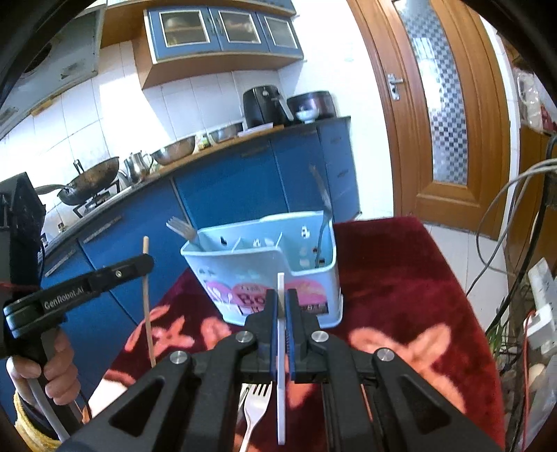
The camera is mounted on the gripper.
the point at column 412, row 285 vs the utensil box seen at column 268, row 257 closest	the utensil box seen at column 268, row 257
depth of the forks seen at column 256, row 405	18.0 centimetres
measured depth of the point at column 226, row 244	30.8 centimetres
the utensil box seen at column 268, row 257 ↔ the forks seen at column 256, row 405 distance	16.6 centimetres
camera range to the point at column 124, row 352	27.2 centimetres
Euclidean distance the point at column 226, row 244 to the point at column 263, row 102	106.9 centimetres
